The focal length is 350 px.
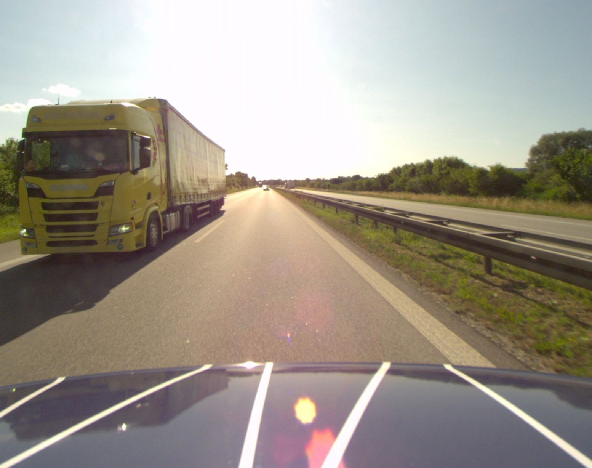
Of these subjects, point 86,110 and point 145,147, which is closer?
point 145,147

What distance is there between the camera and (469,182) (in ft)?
154

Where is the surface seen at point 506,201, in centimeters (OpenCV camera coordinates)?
(1894, -319, 3324)

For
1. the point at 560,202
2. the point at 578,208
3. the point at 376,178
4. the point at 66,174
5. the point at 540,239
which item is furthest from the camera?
the point at 376,178

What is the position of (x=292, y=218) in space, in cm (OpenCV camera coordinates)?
(-29, -81, 1689)

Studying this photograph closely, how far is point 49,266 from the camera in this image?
24.5ft

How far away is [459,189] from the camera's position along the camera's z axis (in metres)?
48.4

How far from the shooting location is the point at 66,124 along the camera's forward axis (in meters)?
6.78

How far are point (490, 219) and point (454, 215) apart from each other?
2664 mm

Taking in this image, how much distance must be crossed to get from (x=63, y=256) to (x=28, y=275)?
712 millimetres

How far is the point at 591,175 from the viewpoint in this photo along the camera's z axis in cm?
2729

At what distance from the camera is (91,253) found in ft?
23.0

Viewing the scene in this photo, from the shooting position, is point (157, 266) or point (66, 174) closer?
point (157, 266)

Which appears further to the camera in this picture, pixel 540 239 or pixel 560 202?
pixel 560 202

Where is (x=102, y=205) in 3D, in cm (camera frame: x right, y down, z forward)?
(-406, -60, 688)

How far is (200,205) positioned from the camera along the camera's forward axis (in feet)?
49.7

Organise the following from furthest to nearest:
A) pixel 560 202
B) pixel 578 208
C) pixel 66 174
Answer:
pixel 560 202 → pixel 578 208 → pixel 66 174

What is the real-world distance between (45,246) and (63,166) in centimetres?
213

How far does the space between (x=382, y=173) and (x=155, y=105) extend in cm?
7177

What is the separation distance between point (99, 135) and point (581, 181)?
112 ft

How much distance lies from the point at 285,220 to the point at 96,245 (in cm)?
984

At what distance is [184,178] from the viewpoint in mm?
11394

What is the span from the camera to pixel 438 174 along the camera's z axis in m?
53.5
